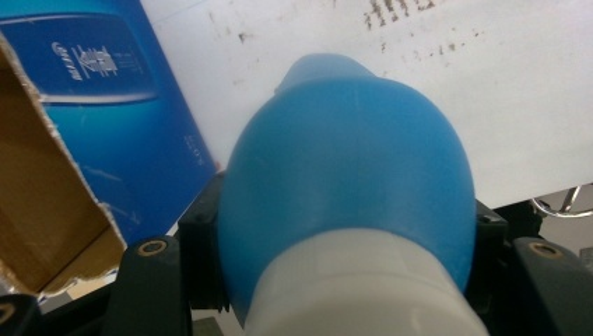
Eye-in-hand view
Prompt: Not the pixel distance, the real one: how far is pixel (504, 125) from the bottle at pixel (350, 184)? Round it. Spell it out.
Response: thirty-one centimetres

Prompt: Not the pixel distance, the real one: how far is the box at pixel (76, 140) from pixel (167, 119)? Round it. Spell it out.
Response: ten centimetres

Prompt: Not the pixel distance, the real one: how far is pixel (9, 240) from pixel (136, 112)? Round it. Spell it out.
Response: twelve centimetres

